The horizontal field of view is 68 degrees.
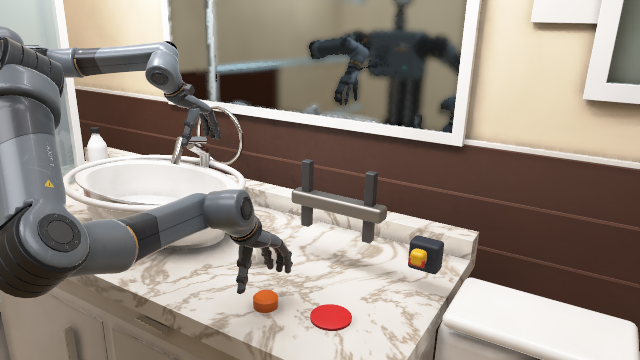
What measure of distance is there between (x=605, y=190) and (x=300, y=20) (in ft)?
3.461

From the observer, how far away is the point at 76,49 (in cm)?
122.4

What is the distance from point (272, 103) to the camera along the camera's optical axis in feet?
5.698

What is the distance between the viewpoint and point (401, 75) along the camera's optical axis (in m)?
1.456

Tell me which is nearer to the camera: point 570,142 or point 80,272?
point 80,272

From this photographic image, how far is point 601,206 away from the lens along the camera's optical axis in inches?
50.10

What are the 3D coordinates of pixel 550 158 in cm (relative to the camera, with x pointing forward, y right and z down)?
(130.7, 63.9, -6.0)

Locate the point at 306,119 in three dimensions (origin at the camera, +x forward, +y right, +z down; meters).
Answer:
(1.669, -0.048, -0.214)

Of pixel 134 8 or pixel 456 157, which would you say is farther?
pixel 134 8

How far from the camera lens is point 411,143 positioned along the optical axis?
150.8cm

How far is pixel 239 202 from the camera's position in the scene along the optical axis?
85.0cm

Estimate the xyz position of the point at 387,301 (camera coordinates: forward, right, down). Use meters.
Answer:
(1.085, 0.155, 0.280)

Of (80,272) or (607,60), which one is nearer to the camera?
(80,272)

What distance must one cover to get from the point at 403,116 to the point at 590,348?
0.835m

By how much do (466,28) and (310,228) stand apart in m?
0.737

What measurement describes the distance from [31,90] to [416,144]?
1.106m

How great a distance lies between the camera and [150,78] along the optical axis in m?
1.172

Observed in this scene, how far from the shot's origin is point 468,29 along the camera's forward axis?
131.5cm

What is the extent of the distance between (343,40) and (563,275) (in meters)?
0.977

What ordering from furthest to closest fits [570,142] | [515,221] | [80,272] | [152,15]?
[152,15], [515,221], [570,142], [80,272]

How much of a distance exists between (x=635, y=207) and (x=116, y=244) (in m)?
1.250

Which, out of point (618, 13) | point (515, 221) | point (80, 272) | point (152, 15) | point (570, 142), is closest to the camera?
point (80, 272)

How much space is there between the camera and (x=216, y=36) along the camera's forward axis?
179.2 centimetres
